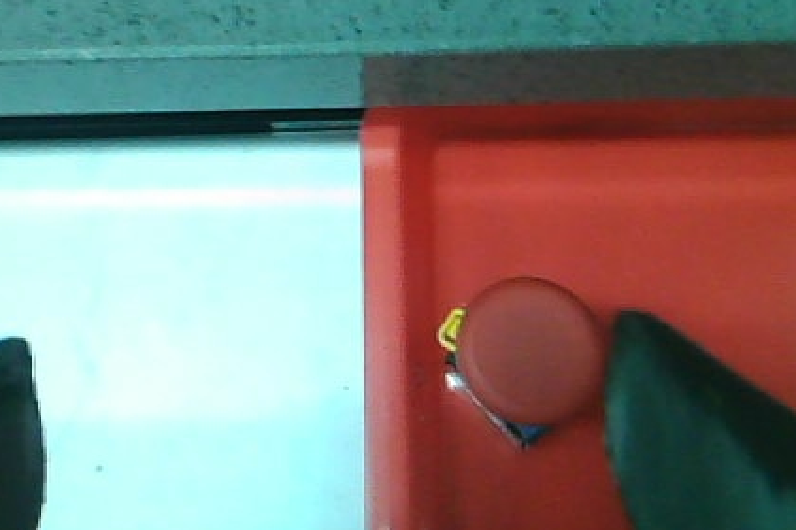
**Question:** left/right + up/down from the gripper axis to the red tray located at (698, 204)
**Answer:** right: 12.9 centimeters and down: 6.2 centimeters

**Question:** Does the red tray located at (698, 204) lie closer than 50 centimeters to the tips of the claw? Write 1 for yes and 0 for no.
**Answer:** 1

